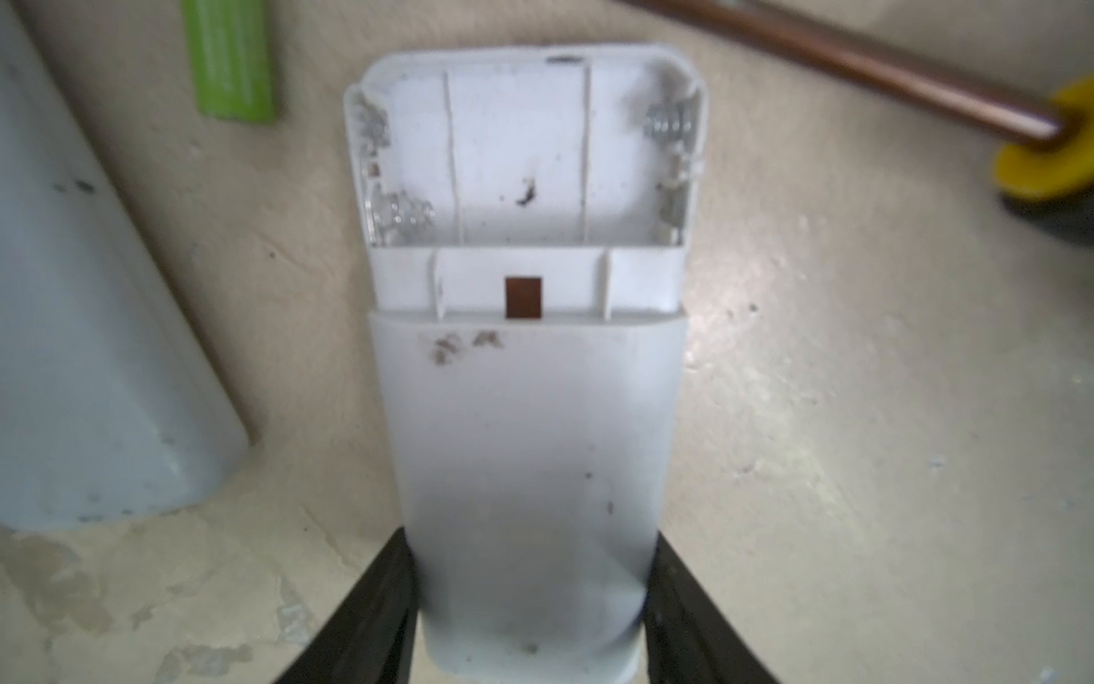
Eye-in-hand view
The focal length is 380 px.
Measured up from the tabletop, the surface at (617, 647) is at 19 mm.
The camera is 74 mm above the tabletop.
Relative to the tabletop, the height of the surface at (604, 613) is 20 mm.
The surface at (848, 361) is 0 mm above the tabletop.
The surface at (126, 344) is 15 mm above the tabletop.
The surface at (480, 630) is 19 mm above the tabletop.
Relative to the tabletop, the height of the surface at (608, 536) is 20 mm.
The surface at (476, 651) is 19 mm above the tabletop.
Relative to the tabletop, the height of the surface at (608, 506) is 20 mm.
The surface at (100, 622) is 0 mm above the tabletop.
